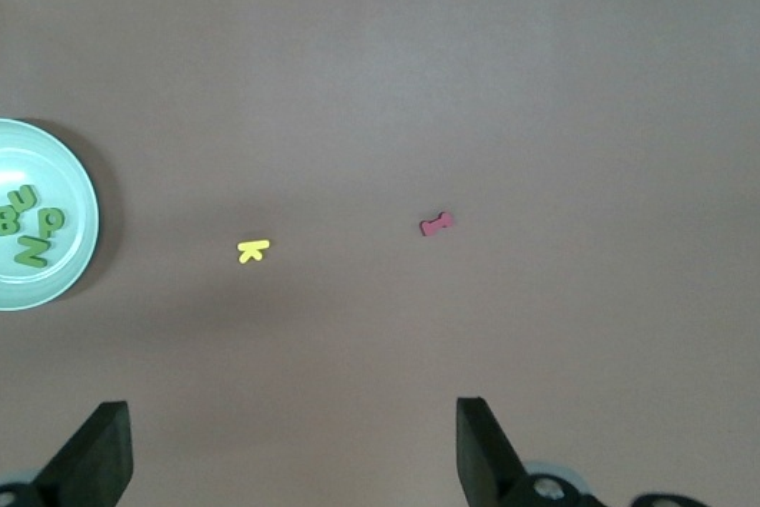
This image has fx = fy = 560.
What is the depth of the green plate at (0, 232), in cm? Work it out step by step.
Physical size ~ 19.8 cm
Edge pixels: (0, 119), (0, 310)
Size in pixels = 310 - 119 = 191 px
Depth = focal length * physical size / size in pixels = 560 * 19.8 / 191 = 58.1 cm
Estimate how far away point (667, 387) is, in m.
0.634
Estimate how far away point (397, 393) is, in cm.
62.6
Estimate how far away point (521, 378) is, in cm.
62.8
